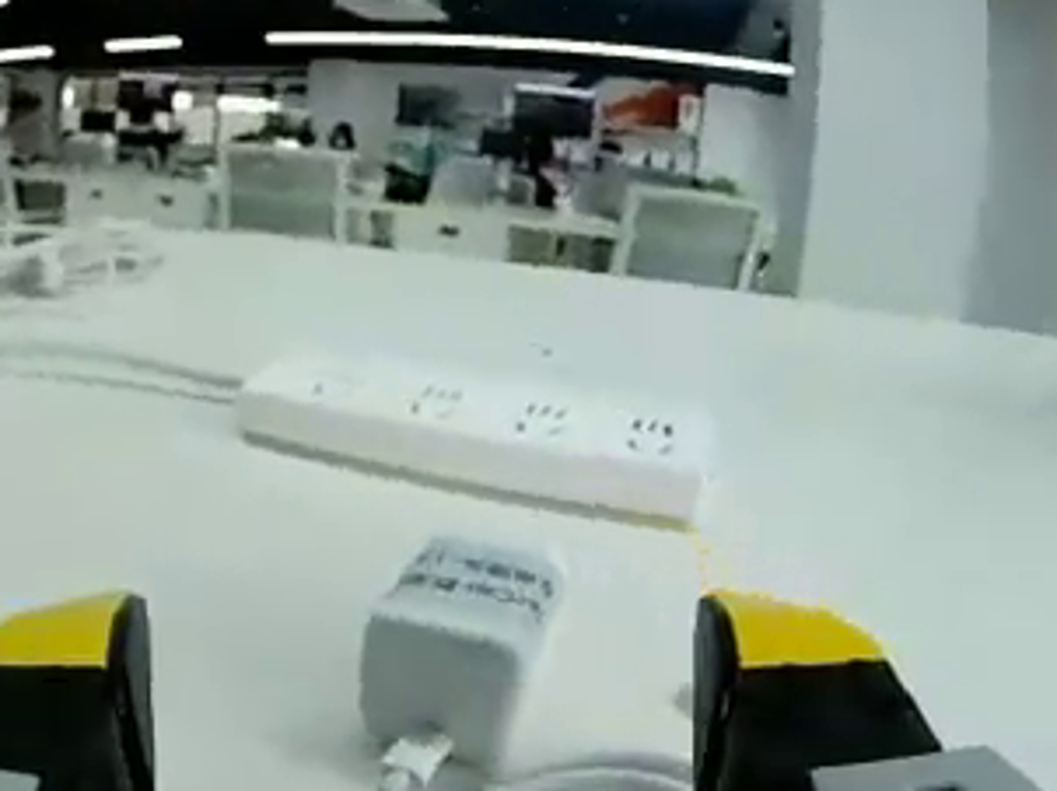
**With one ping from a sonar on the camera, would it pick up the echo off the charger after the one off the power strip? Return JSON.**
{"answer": "no"}

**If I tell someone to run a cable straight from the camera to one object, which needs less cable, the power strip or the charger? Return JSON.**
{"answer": "the charger"}

